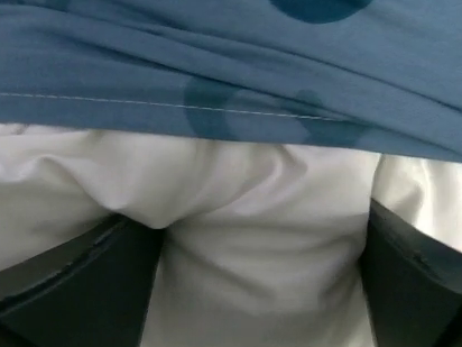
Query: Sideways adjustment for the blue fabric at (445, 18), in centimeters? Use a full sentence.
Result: Compared with the fingertips, the blue fabric at (445, 18) sits off to the side by 5 cm to the right.
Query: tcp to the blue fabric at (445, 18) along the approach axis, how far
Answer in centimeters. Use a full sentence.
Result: The blue fabric at (445, 18) lies ahead of the gripper tips, along the gripper axis, by 3 cm.
